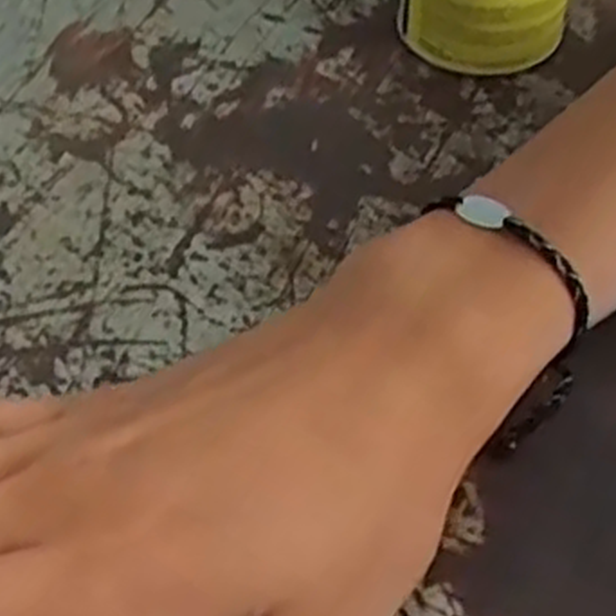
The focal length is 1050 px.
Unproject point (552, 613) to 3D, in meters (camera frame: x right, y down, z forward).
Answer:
(0.055, 0.069, 0.240)

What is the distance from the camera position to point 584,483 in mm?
258

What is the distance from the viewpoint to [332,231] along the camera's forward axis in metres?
0.311

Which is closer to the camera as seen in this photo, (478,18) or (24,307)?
(24,307)

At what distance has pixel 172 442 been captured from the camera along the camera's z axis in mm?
217

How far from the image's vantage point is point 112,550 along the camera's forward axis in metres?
0.197

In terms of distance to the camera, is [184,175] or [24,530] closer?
[24,530]

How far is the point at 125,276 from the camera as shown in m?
0.301

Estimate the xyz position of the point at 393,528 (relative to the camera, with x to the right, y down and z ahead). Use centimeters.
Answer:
(1.8, 4.6, 21.9)

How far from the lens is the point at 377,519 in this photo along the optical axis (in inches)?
8.53

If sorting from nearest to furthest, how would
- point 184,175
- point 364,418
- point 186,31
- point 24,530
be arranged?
point 24,530 < point 364,418 < point 184,175 < point 186,31

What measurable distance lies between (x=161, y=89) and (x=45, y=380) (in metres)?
0.121

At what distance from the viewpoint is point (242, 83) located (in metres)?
0.354

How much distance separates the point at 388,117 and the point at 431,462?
0.484 feet

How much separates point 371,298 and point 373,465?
4.0cm

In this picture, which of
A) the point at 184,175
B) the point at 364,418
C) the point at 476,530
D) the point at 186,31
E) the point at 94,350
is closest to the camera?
the point at 364,418

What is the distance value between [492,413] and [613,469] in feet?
0.151

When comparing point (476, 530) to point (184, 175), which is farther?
point (184, 175)

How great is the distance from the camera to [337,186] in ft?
1.053

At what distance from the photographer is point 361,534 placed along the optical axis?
214mm

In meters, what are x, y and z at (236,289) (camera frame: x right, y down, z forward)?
(-0.020, -0.005, 0.297)

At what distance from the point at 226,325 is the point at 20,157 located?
0.098 metres

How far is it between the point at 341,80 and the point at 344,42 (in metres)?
0.020
